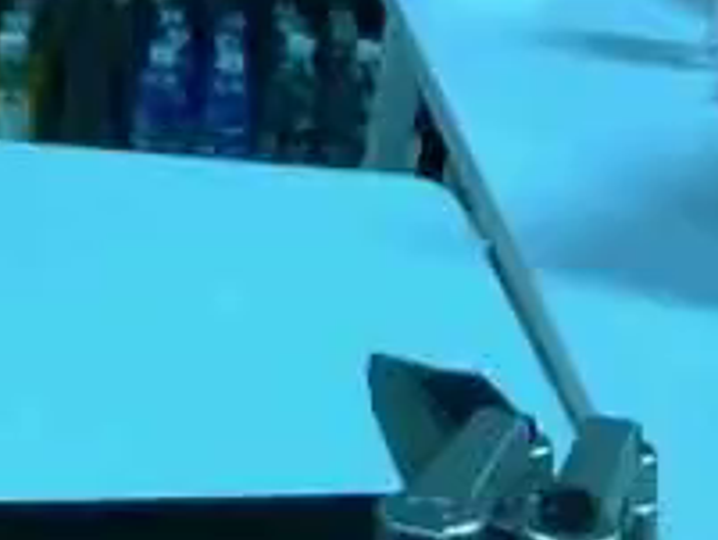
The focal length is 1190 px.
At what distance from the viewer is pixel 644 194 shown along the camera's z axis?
24.26 inches

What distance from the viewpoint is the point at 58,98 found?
1235 mm

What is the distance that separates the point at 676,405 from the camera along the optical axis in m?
0.46

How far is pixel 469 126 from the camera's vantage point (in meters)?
0.66

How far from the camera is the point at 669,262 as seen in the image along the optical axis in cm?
55.9

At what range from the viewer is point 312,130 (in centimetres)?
129.2
